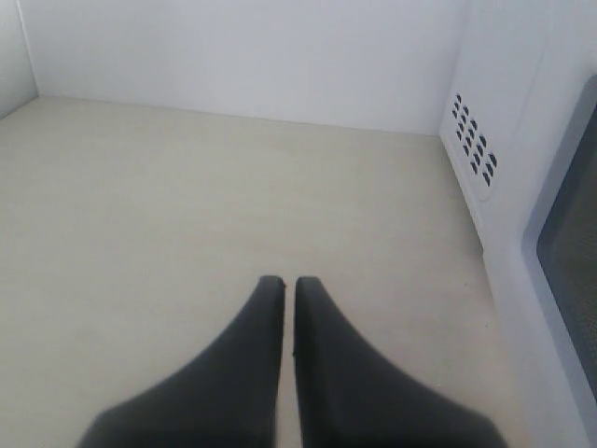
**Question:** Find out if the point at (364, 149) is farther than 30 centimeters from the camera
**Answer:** Yes

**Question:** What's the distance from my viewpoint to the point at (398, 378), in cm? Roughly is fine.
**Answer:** The point at (398, 378) sits about 7 centimeters away.

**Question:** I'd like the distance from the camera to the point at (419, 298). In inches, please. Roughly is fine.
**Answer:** The point at (419, 298) sits about 15 inches away.

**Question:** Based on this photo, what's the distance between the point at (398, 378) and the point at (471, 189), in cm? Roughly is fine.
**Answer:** About 41 centimeters.

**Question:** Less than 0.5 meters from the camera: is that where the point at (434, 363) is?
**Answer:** Yes

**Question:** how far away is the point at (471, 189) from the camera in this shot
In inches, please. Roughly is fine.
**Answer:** Close to 18 inches.

